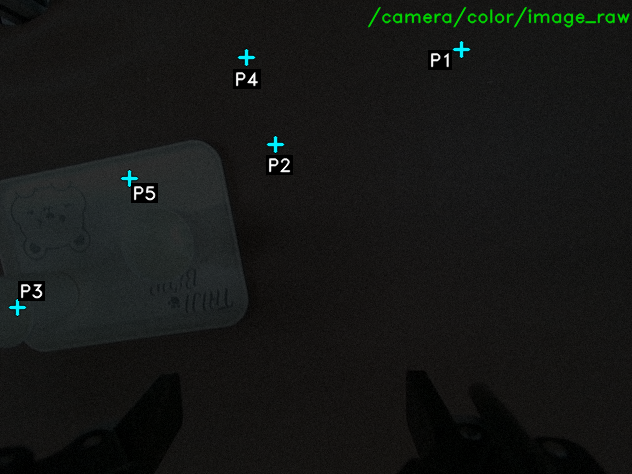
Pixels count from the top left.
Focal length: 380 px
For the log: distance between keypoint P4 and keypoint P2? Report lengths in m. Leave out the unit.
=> 0.10
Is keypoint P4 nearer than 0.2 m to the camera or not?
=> No.
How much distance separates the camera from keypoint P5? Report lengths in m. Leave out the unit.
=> 0.46
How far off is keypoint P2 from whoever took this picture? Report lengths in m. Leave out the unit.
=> 0.43
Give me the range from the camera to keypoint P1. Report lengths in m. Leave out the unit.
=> 0.40
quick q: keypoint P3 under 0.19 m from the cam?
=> No.
